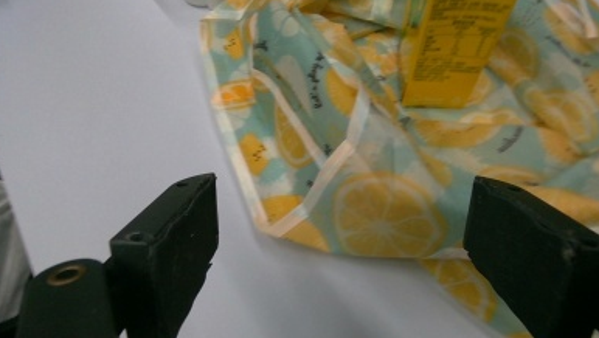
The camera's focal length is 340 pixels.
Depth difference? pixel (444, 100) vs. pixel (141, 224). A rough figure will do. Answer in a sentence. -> With pixel (141, 224) set to zero depth, pixel (444, 100) sits at 0.14m.
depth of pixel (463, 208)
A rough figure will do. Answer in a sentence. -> The picture puts pixel (463, 208) at a depth of 0.13m.
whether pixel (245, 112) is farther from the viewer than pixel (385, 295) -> Yes.
